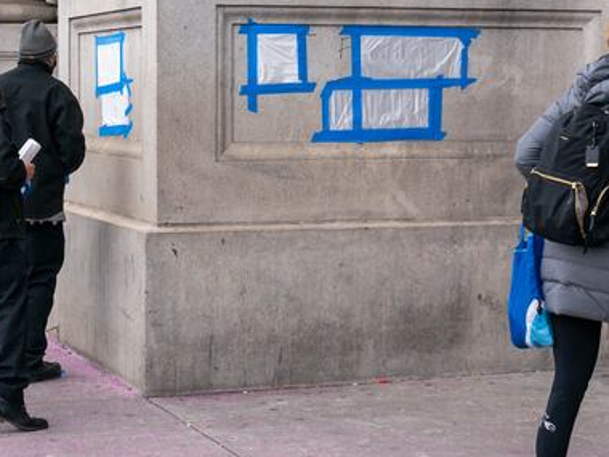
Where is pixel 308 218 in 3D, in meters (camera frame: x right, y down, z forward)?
(0.02, -0.05, 9.47)

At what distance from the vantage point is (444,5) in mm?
9620

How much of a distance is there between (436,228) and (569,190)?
3.66 metres

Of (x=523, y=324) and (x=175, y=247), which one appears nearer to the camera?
(x=523, y=324)

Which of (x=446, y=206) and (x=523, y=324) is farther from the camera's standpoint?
(x=446, y=206)

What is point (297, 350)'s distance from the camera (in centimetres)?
937

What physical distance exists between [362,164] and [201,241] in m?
0.97

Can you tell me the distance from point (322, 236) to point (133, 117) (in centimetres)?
122

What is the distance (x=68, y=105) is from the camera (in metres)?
9.36

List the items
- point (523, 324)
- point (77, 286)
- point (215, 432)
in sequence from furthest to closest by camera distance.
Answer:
1. point (77, 286)
2. point (215, 432)
3. point (523, 324)

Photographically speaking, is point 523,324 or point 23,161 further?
point 23,161

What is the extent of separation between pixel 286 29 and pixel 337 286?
4.33 ft

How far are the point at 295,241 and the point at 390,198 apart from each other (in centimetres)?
60

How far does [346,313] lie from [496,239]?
0.90 metres

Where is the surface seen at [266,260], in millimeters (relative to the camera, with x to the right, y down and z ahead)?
(-186, 159, 9279)

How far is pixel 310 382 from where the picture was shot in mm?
9401

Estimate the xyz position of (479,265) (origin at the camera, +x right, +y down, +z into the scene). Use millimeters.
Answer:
(911, 192, 9658)

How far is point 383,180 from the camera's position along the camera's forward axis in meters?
9.60

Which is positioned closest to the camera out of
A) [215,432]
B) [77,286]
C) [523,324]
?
[523,324]

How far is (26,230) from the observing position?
947cm

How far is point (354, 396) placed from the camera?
9.11m

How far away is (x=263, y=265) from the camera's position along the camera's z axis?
9.28 meters

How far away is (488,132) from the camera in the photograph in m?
9.81
